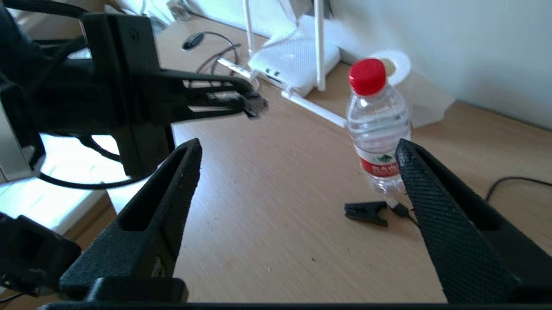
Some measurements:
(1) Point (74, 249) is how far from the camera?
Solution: 51.0 cm.
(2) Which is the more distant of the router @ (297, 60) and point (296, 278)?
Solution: The router @ (297, 60).
